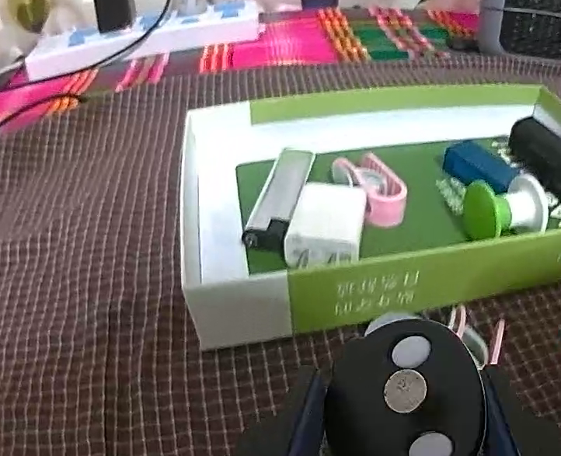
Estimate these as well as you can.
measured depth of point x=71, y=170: 12 inches
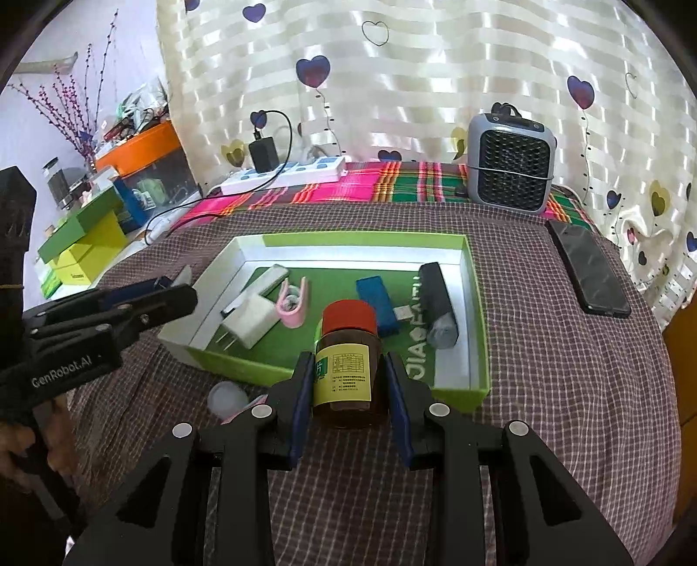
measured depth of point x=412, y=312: 8 inches
